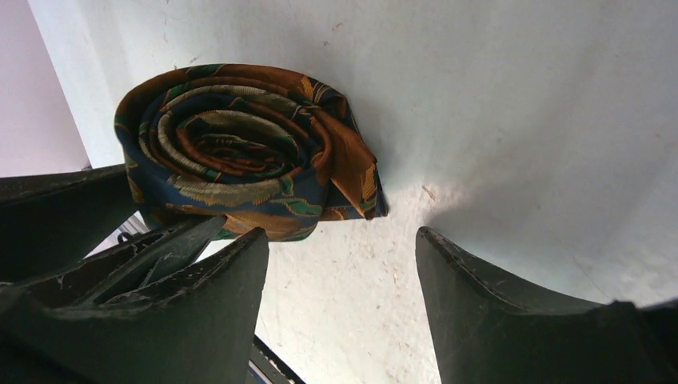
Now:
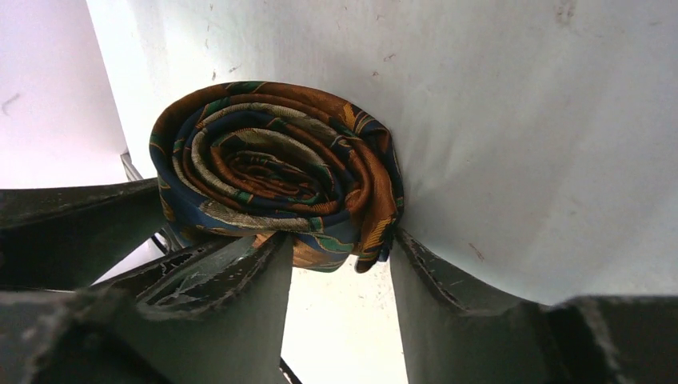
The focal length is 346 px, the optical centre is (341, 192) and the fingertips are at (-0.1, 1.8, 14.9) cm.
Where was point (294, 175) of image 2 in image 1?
[259, 151]
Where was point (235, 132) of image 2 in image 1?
[199, 114]
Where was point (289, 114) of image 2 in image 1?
[250, 92]
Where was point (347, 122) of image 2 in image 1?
[305, 93]
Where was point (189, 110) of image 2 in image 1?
[151, 95]
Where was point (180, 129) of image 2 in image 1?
[144, 112]
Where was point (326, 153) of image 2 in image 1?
[289, 124]
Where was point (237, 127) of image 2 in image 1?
[200, 110]
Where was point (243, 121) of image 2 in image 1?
[206, 103]
